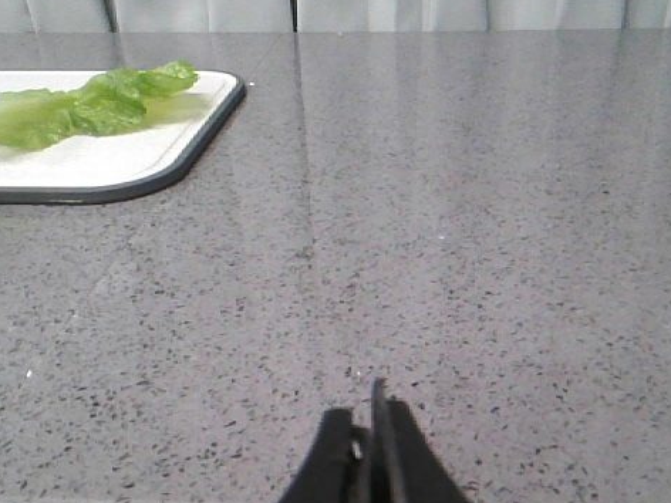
1. What's the range from the camera to the lettuce at <83, 103>?
A. 257 mm
B. 459 mm
B.
2. Is it more than 640 mm from the camera to the spot at pixel <580, 148>?
A. No
B. Yes
A.
3. Is the spot at pixel <555, 39> nearer the camera than the spot at pixel <117, 336>, or is it the reverse?
A. the spot at pixel <117, 336>
B. the spot at pixel <555, 39>
A.
4. Say whether the spot at pixel <474, 264> sits closer to the lens than the spot at pixel <488, 149> does.
A. No
B. Yes
B.
5. How much distance separates the camera from the spot at pixel <83, 347>?
A. 157 mm
B. 726 mm
C. 436 mm
D. 261 mm
D.
6. How much distance separates the camera from the spot at pixel <566, 313>?
A. 269 mm
B. 179 mm
C. 118 mm
D. 79 mm
A.
7. How far is it from the lettuce at <83, 103> over to the spot at pixel <566, 313>?
A. 72 mm
B. 336 mm
C. 156 mm
B.
